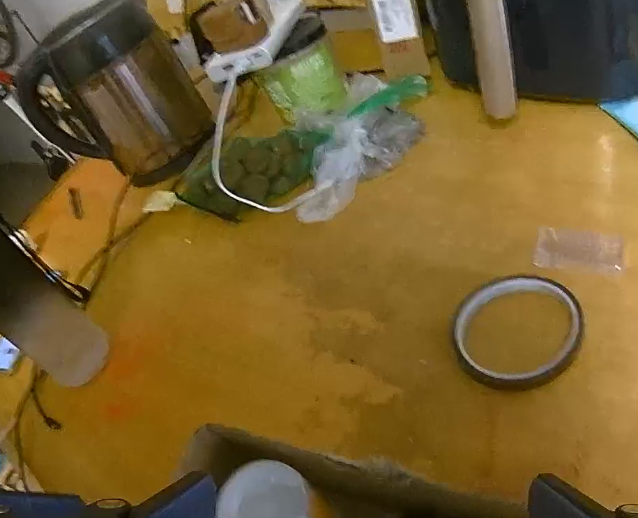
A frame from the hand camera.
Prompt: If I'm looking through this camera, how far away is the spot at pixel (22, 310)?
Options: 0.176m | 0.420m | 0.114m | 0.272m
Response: 0.420m

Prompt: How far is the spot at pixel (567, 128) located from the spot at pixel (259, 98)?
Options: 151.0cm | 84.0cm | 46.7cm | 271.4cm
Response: 46.7cm

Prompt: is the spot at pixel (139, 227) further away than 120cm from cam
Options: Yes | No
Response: No

